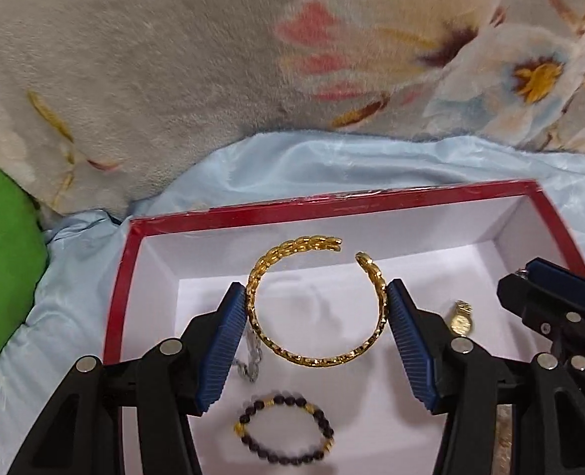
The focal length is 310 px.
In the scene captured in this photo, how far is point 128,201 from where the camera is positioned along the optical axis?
321 mm

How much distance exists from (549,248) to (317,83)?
0.238 metres

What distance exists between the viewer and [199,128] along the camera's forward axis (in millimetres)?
258

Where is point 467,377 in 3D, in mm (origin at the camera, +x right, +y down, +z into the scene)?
(43, 37, 63)

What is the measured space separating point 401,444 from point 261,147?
0.911 ft

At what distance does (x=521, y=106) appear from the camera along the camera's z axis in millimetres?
238

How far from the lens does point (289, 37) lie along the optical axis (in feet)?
0.606

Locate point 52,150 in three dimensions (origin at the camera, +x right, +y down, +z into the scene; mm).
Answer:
(-248, -80, 235)

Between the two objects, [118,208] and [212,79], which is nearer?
[212,79]

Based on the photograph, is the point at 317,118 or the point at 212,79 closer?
the point at 212,79

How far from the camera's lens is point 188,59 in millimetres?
192

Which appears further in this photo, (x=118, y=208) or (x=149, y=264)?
(x=118, y=208)

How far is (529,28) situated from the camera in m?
0.158

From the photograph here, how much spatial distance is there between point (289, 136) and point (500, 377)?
252 millimetres

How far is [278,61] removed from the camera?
204 mm

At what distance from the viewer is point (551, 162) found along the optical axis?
11.86 inches

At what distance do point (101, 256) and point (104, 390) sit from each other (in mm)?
250
